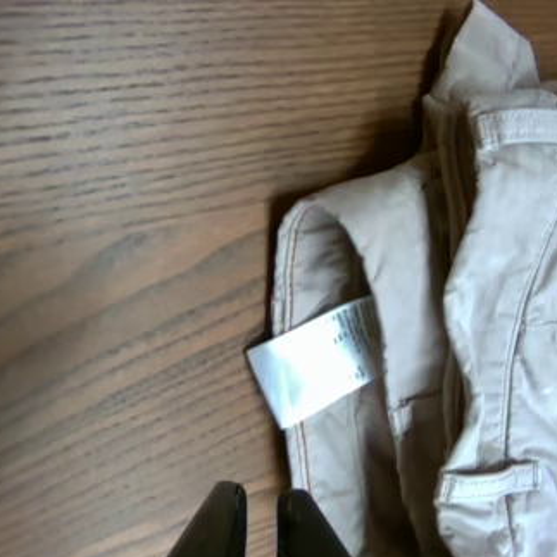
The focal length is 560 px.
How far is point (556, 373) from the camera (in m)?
0.21
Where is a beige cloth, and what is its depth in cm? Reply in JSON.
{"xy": [533, 454], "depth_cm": 21.8}
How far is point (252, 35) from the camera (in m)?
0.20
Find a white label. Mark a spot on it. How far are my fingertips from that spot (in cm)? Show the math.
Where the fingertips would meet: pixel (260, 509), depth ≈ 9.5 cm
White label: pixel (316, 362), depth ≈ 22.7 cm
Ahead = object depth - fingertip depth = 22.7 - 9.5 = 13.2 cm
Right of the fingertips ≈ 2.1 cm
Down from the fingertips ≈ -1.3 cm
Straight-line distance = sqrt(ahead^2 + right^2 + down^2) = sqrt(13.2^2 + 2.1^2 + (-1.3)^2) = 13.4 cm
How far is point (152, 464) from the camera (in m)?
0.23
